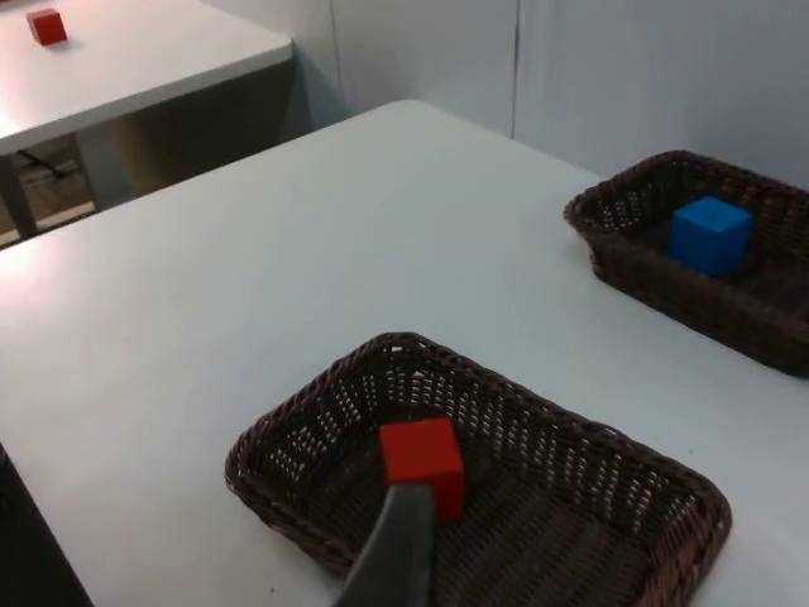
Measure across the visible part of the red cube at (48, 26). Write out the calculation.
True size ≈ 5.6 cm
Edge pixels: (32, 31), (62, 22)
Size in the image = √((62 - 32)² + (31 - 22)²) = 31 px
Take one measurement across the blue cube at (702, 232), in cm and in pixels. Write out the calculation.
True size ≈ 7.1 cm
Edge pixels: (674, 221), (746, 250)
Size in the image = √((746 - 674)² + (250 - 221)²) = 78 px
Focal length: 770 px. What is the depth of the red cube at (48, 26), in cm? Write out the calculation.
Depth = focal length × true size / size in the image = 770 × 5.6 / 31 = 139.1 cm
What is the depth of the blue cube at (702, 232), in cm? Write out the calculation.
Depth = focal length × true size / size in the image = 770 × 7.1 / 78 = 70.1 cm
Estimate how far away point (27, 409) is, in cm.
65.7
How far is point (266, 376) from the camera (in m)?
0.674
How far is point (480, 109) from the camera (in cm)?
103.6
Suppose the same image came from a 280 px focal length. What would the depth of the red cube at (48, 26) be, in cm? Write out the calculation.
Depth = focal length × true size / size in the image = 280 × 5.6 / 31 = 50.6 cm
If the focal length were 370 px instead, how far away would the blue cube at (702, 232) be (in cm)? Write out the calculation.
Depth = focal length × true size / size in the image = 370 × 7.1 / 78 = 33.7 cm
